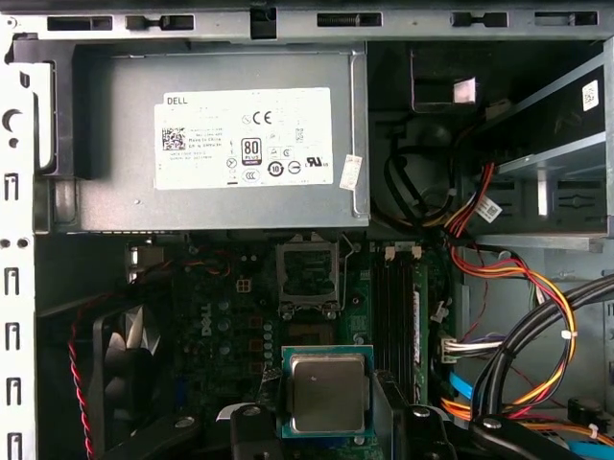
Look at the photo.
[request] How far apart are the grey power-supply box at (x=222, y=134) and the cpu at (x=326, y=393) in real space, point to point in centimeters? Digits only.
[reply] 11.8
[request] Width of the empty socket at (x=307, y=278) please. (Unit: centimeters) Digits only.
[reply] 5.0
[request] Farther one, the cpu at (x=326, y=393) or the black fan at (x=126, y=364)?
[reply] black fan
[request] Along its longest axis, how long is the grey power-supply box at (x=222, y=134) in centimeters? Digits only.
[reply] 12.2
